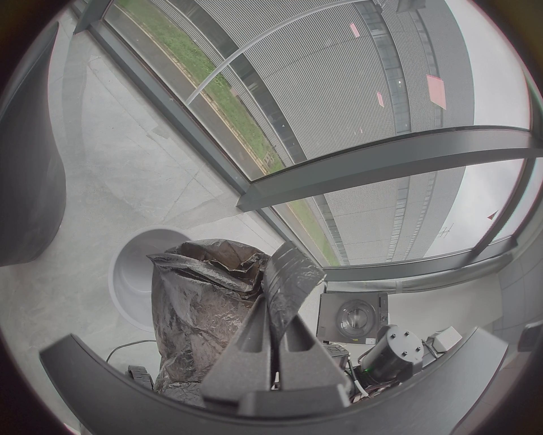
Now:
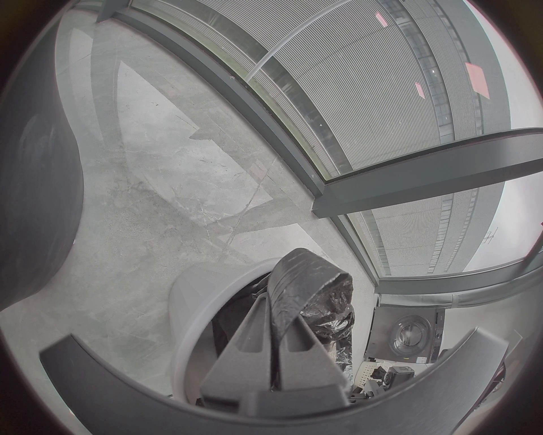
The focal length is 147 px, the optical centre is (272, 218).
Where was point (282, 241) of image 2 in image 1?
[205, 229]
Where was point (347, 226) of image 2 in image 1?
[273, 218]
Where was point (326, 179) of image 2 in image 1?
[251, 180]
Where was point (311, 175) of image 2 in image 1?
[235, 177]
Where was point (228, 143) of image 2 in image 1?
[163, 155]
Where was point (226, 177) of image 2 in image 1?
[160, 181]
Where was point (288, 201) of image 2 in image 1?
[212, 198]
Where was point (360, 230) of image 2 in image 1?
[289, 223]
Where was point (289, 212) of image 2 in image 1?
[212, 207]
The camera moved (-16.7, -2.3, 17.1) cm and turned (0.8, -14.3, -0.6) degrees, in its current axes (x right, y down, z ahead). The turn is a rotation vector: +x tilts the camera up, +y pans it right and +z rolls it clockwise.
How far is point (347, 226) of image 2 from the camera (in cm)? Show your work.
Match in image 1: (273, 218)
Lens distortion: too large to triangulate
Depth by eye ≈ 78.1 cm
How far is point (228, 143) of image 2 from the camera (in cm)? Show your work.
Match in image 1: (163, 155)
Lens distortion: too large to triangulate
Depth by eye ≈ 39.9 cm
